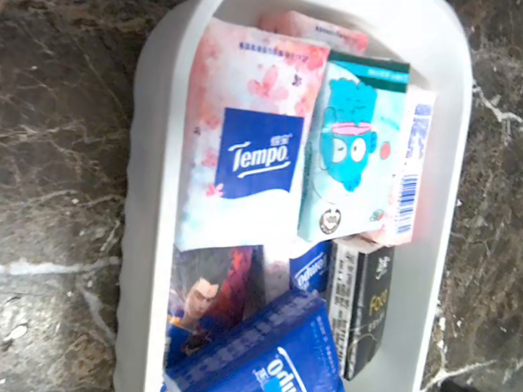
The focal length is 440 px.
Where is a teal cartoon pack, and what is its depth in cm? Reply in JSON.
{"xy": [358, 109], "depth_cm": 17.3}
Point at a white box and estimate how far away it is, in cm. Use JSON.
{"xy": [393, 20], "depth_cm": 19.8}
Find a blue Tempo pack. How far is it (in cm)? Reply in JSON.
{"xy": [259, 388], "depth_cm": 17.4}
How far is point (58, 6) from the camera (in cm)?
16.7
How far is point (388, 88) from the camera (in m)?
0.182
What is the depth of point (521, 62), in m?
0.358
